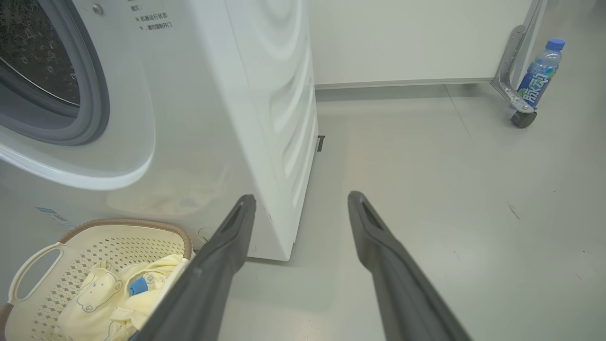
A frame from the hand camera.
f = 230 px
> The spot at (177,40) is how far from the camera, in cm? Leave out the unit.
17.7
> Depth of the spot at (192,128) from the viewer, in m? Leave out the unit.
0.237
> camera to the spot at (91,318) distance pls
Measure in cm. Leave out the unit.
35.7
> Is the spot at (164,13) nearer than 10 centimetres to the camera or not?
nope
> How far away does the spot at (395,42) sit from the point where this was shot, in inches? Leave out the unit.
28.3
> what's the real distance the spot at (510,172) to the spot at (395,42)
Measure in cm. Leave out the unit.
47.9
